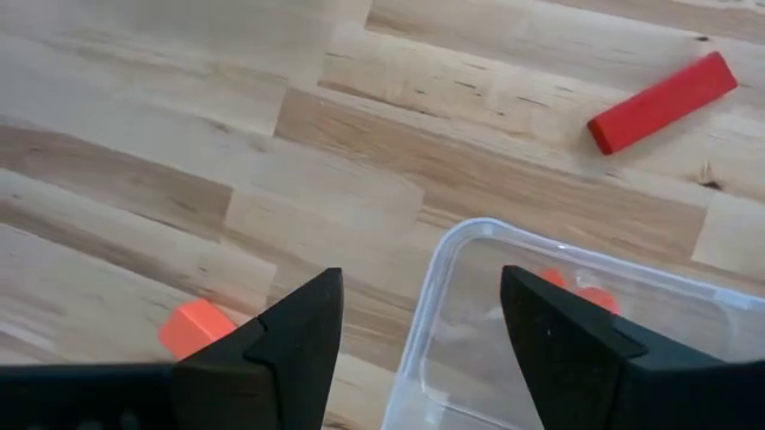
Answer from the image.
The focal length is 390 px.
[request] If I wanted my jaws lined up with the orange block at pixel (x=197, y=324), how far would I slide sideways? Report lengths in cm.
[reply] left 14.2 centimeters
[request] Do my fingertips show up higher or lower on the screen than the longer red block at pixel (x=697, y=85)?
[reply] lower
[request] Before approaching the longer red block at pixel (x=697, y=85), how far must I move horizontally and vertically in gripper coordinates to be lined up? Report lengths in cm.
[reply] right 16.9 centimeters, up 4.8 centimeters
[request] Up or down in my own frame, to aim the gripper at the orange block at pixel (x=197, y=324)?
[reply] down
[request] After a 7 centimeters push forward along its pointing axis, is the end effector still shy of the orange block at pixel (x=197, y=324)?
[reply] yes
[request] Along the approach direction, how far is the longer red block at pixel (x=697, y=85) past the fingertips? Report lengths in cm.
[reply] 14.3 centimeters
